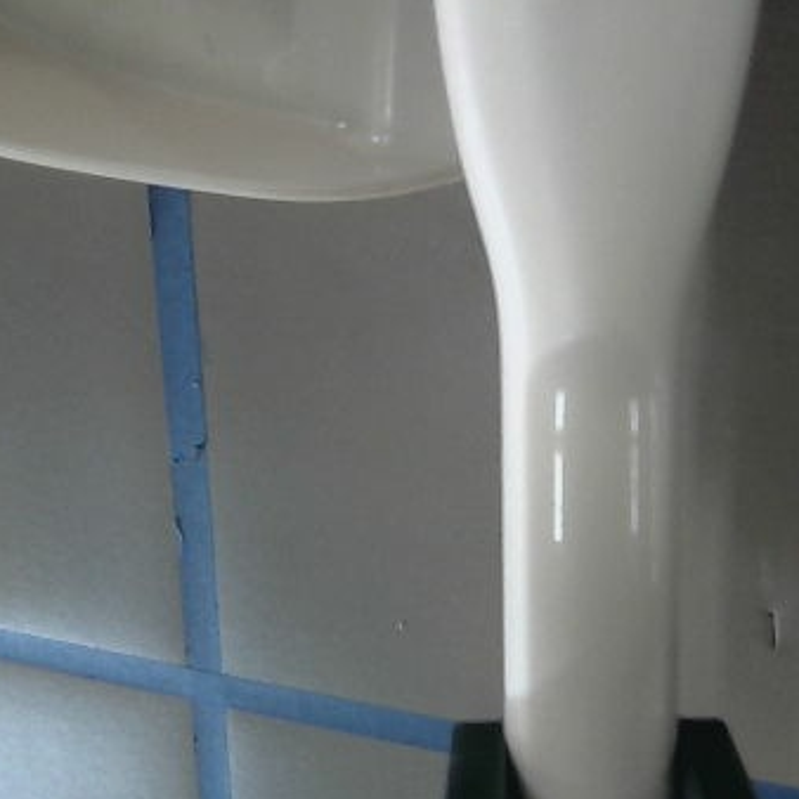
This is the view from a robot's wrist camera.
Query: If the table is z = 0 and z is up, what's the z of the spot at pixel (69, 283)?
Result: It's 0.0 cm up.
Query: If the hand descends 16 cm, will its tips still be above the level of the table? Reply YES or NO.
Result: NO
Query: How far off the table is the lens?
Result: The camera is at 20.5 cm.
